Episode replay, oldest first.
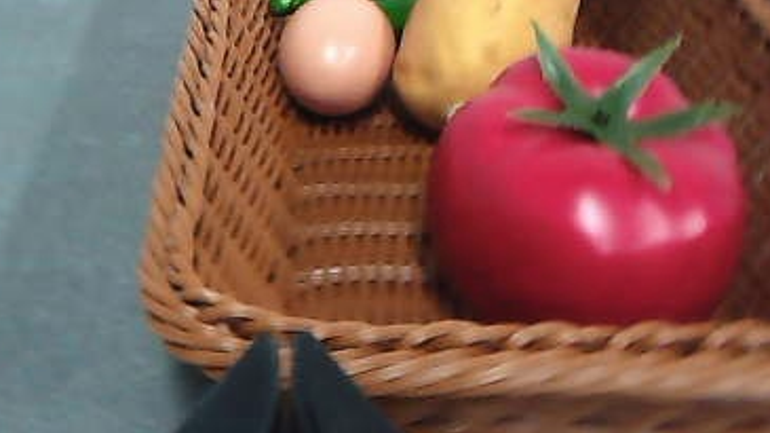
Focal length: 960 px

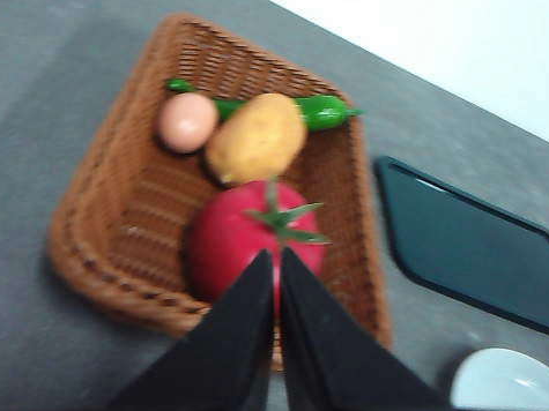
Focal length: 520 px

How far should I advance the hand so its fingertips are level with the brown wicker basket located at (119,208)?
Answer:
~190 mm
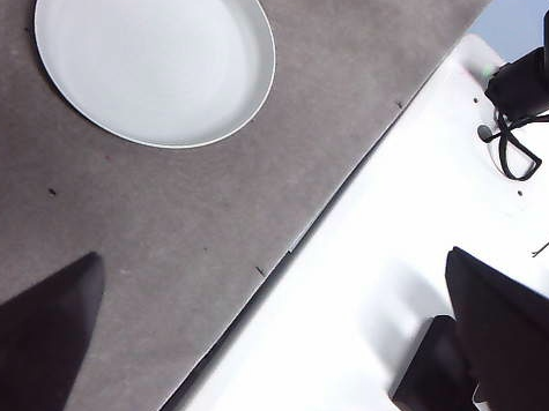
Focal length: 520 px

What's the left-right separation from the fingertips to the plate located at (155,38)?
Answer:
left: 99 mm
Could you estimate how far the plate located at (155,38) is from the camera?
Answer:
~422 mm
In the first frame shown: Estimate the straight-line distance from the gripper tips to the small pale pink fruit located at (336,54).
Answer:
~223 mm
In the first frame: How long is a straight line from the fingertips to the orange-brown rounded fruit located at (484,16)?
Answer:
~212 mm
